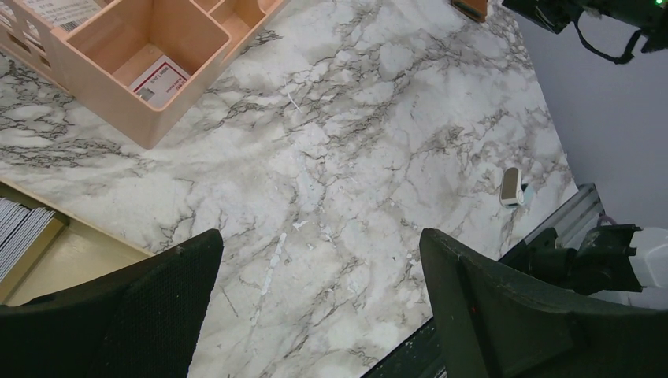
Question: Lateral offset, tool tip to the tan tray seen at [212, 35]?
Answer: 8.5 centimetres to the left.

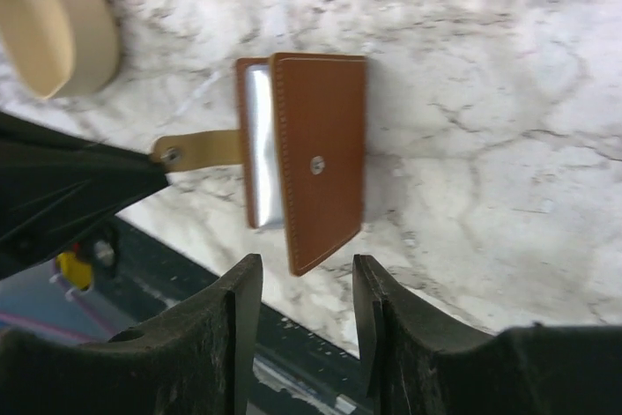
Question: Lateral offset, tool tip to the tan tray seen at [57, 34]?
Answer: 23.4 centimetres to the left.

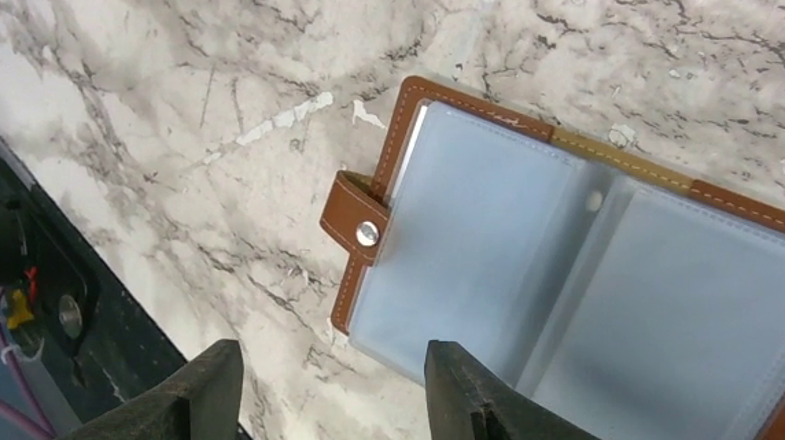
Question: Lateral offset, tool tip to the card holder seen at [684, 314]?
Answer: 9.5 centimetres to the right.

